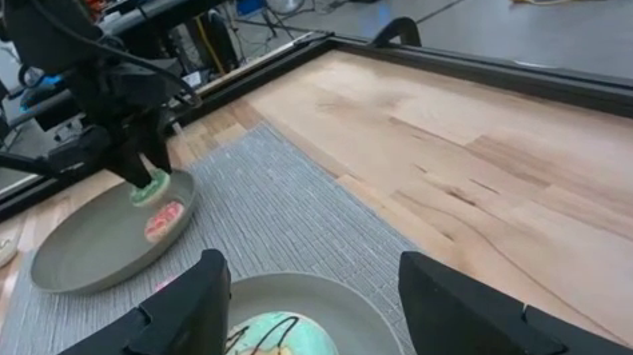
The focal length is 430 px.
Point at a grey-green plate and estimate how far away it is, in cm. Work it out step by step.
Position in the image: (95, 250)
Edge pixels: (35, 283), (195, 187)
Apparent span = √((195 - 35)² + (283 - 187)²) = 187 px
Actual span ≈ 18.8 cm
Distance from the camera = focal length · actual span / apparent span = 430 · 18.8 / 187 = 43.2 cm
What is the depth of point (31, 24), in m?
0.348
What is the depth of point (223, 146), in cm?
59.6
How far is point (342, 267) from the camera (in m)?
0.324
